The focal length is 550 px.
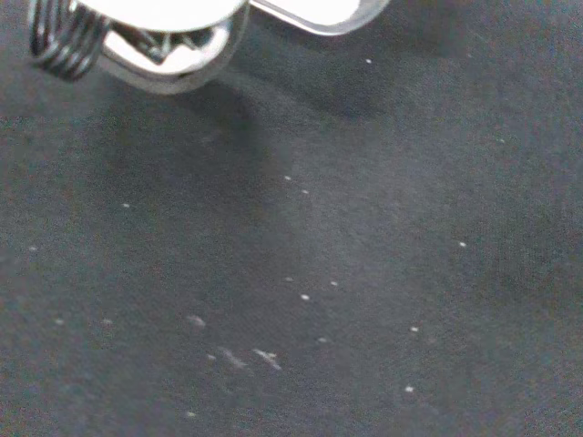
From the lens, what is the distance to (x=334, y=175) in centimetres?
12.5

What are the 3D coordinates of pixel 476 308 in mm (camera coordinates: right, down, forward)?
(38, 19, 118)

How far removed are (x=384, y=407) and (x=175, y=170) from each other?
63 mm

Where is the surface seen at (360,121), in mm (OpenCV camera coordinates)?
(16, -23, 132)

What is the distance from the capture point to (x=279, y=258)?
11.4cm

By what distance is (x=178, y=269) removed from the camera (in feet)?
0.356

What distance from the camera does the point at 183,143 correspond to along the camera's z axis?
0.120 meters

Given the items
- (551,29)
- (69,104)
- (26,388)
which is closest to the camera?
(26,388)

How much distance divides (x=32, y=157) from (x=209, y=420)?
0.062 metres

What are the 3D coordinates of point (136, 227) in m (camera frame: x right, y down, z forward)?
(-0.031, 0.002, 0.110)

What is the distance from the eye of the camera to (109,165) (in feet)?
0.377

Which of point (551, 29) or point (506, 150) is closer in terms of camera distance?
point (506, 150)

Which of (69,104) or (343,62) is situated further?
(343,62)

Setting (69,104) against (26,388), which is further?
(69,104)

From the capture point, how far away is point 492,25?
156 mm

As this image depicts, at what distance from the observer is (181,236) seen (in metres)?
0.111

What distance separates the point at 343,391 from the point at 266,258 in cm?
3.0

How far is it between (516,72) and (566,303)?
0.064m

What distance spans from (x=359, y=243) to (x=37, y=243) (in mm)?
63

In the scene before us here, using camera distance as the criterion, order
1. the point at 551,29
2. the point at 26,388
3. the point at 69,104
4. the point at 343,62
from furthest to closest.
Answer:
the point at 551,29 > the point at 343,62 > the point at 69,104 > the point at 26,388

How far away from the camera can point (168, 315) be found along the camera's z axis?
0.342 feet

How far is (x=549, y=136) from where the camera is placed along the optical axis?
0.467ft
